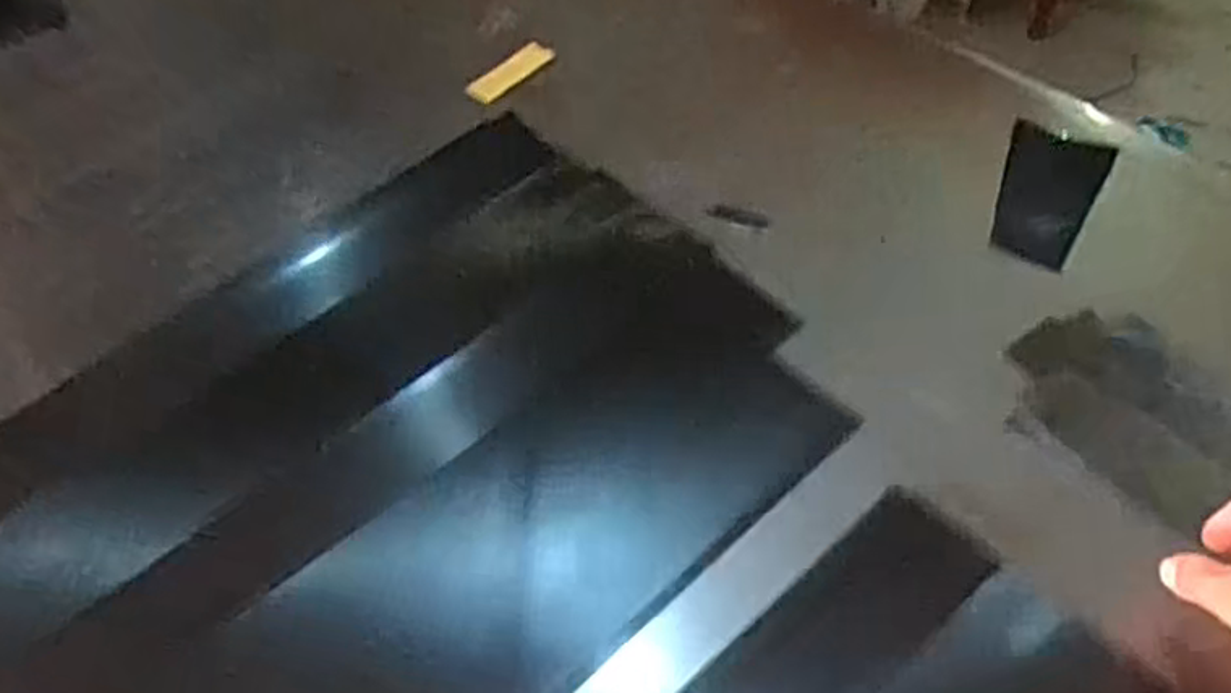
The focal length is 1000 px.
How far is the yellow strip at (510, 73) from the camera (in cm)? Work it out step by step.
Endpoints: (472, 99), (548, 47)
Actual size ≈ 7.8 cm
Size in pixels = √((548 − 472)² + (99 − 47)²) = 92 px
Distance = focal length × actual size ÷ size in pixels = 1000 × 7.8 ÷ 92 = 84.8 cm
